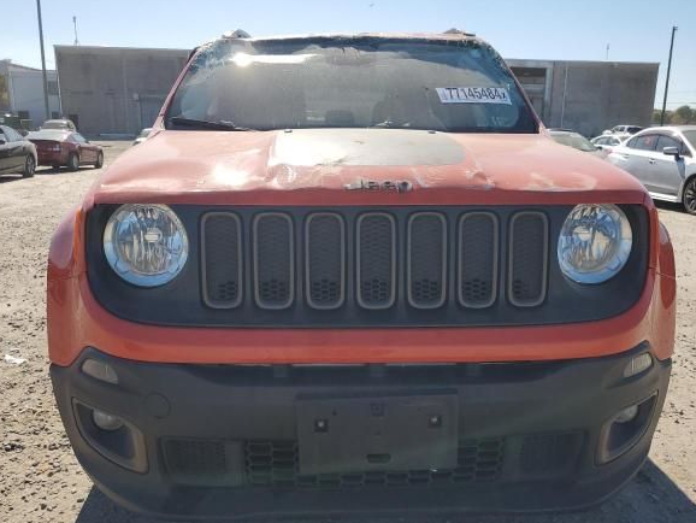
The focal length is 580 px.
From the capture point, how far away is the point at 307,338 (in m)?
1.67

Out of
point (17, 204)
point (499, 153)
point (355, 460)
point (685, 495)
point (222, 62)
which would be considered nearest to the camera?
point (355, 460)

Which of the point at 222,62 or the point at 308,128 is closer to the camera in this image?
the point at 308,128

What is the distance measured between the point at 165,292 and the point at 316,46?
2.05m

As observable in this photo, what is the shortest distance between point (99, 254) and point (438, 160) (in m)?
1.11

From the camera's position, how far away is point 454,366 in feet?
5.67

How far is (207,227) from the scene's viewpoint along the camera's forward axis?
5.68ft

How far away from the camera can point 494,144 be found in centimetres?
229

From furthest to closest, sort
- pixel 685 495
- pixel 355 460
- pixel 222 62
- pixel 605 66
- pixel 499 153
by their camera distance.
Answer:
1. pixel 605 66
2. pixel 222 62
3. pixel 685 495
4. pixel 499 153
5. pixel 355 460

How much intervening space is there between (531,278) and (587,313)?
7.6 inches

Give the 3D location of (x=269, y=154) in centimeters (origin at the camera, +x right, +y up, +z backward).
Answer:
(-27, 36, -198)

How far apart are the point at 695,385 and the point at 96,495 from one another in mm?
3426

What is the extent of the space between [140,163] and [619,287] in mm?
1614

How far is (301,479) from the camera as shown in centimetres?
180

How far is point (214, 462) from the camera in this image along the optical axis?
1.77 metres

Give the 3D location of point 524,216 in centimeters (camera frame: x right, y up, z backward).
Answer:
(54, 14, -177)

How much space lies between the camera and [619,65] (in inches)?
1900

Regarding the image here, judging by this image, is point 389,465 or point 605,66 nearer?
point 389,465

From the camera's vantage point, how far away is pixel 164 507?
5.83 feet

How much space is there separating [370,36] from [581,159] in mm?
1727

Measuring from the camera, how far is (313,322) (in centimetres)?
171

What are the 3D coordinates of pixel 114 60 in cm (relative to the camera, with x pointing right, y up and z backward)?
(-1935, 1666, -4824)

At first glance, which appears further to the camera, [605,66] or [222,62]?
[605,66]
